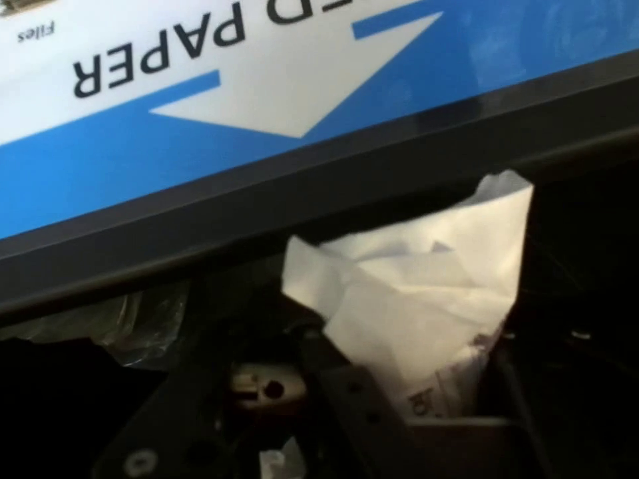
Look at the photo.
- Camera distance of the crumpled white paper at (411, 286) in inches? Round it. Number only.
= 5
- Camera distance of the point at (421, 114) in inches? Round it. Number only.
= 6
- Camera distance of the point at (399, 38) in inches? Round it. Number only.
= 6
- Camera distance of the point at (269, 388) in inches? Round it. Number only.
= 5
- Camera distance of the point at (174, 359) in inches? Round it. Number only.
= 14
